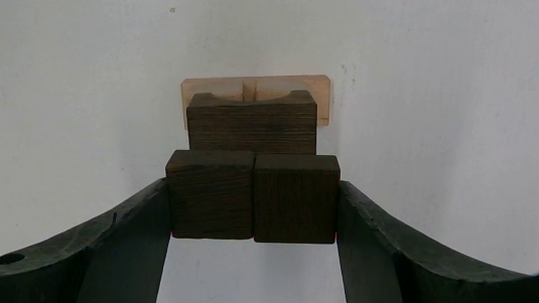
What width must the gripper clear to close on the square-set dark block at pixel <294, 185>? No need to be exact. 3cm
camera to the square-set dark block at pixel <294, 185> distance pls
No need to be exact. 13cm
